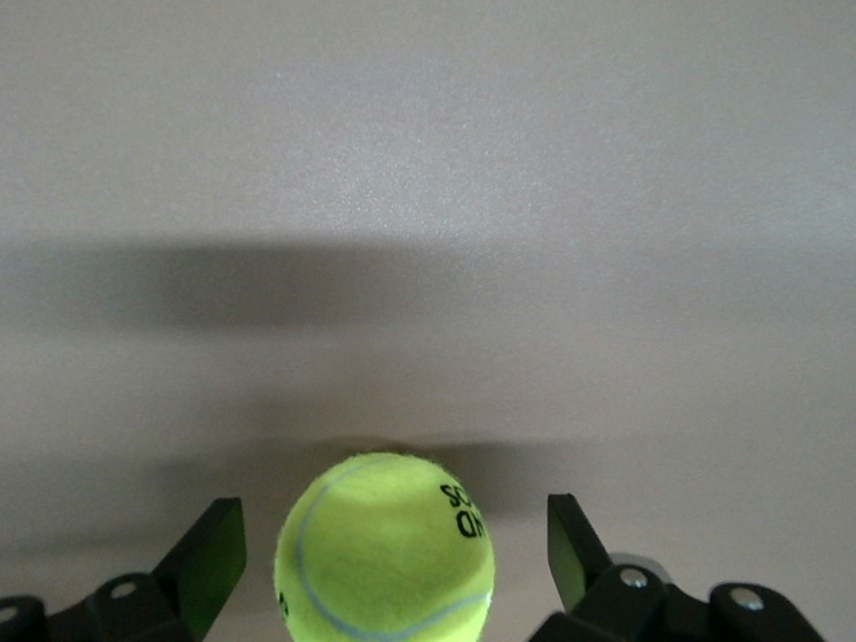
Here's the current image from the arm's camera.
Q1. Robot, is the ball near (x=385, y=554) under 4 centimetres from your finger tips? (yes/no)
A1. yes

